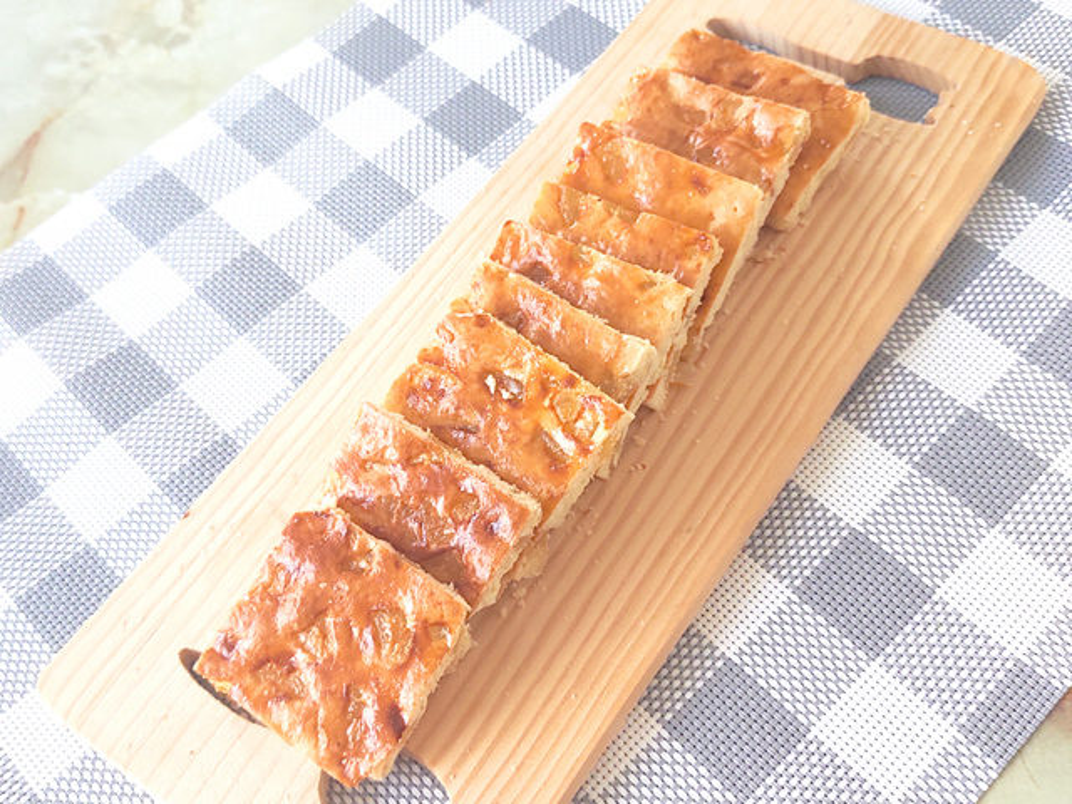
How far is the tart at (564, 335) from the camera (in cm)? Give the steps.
Endpoints: (478, 269), (651, 384)
Physical span ≈ 6.0 cm
Apparent span = √((651 − 478)² + (384 − 269)²) = 208 px
Focal length ≈ 840 px
Distance from the camera = focal length × physical span / apparent span = 840 × 6.0 / 208 = 24.2 cm
